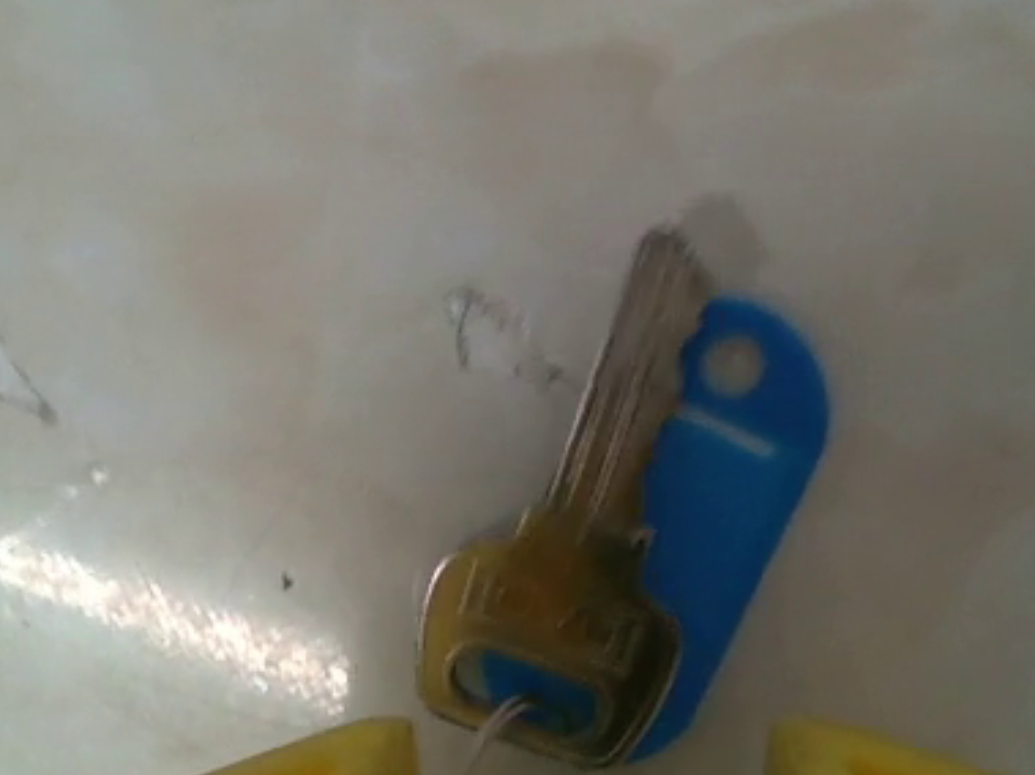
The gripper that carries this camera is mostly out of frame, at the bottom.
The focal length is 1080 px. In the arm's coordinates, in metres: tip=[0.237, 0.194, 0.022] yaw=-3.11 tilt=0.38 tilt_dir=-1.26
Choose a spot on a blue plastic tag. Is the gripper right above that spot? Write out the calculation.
Blue plastic tag: pixel (741, 443)
Spot straight below the gripper: (605, 722)
Error right in the picture ≈ 0.013 m
Error up in the picture ≈ 0.028 m
Picture right, in the arm's axes = (cos(yaw), sin(yaw)) = (cos(-3.11), sin(-3.11)) = (-1.000, -0.032)
Picture up, in the arm's axes = (-sin(yaw), cos(yaw)) = (0.032, -1.000)
Move = error right × picture right + error up × picture up = 0.013 × (-1.000, -0.032) + 0.028 × (0.032, -1.000) = (-0.012, -0.028) m
Goal = tip + move = (0.237, 0.194) + (-0.012, -0.028) = (0.225, 0.166) m
Distance to move = √((-0.012)² + (-0.028)²) = 0.030 m
Lined up (within 0.02 m)? 0.030 ≥ 0.02, so no
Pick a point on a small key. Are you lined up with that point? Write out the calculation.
Small key: pixel (547, 593)
Spot straight below the gripper: (605, 722)
Error right in the picture ≈ -0.006 m
Error up in the picture ≈ 0.013 m
Picture right, in the arm's axes = (cos(yaw), sin(yaw)) = (cos(-3.11), sin(-3.11)) = (-1.000, -0.032)
Picture up, in the arm's axes = (-sin(yaw), cos(yaw)) = (0.032, -1.000)
Move = error right × picture right + error up × picture up = -0.006 × (-1.000, -0.032) + 0.013 × (0.032, -1.000) = (0.006, -0.013) m
Goal = tip + move = (0.237, 0.194) + (0.006, -0.013) = (0.243, 0.181) m
Distance to move = √(0.006² + (-0.013)²) = 0.014 m
Lined up (within 0.02 m)? 0.014 < 0.02, so yes
